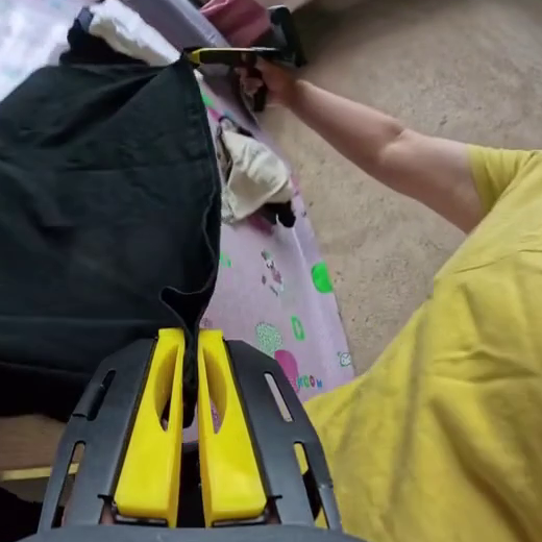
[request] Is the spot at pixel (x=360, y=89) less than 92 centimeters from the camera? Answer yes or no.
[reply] no
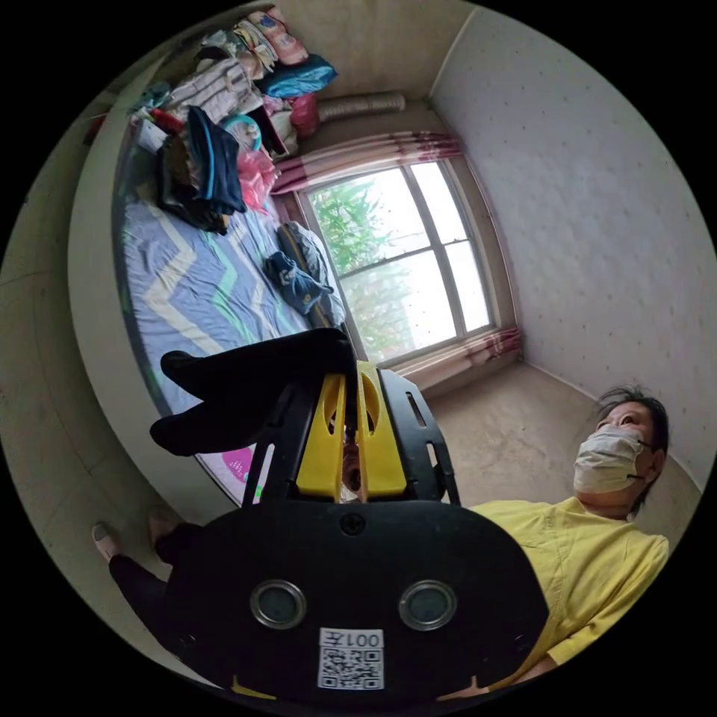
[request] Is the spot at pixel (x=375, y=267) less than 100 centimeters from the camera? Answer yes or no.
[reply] no
